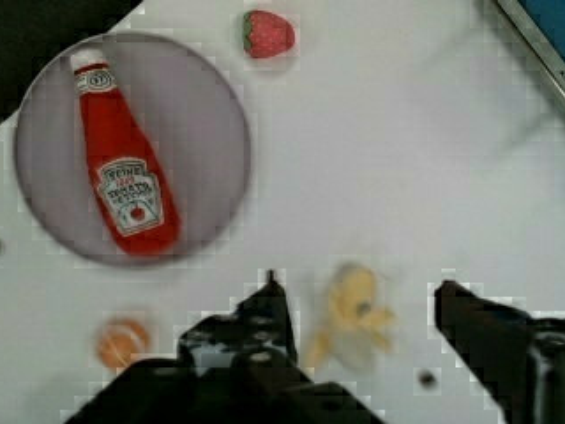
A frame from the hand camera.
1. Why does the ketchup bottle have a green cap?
The cap on the ketchup bottle is actually white, not green.
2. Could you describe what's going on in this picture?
A robot's black gripper hovers over a white surface with a few colorful items scattered on it. There is a ketchup bottle on a plate, along with a strawberry, a round orange item and a blurry yellow object. Part of something blue with a metallic-looking edge shows in the top right corner.
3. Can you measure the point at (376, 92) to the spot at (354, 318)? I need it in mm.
245 millimetres
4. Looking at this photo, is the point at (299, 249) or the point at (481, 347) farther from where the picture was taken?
The point at (299, 249)
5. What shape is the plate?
The plate is round.
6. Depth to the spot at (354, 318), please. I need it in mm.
595 millimetres
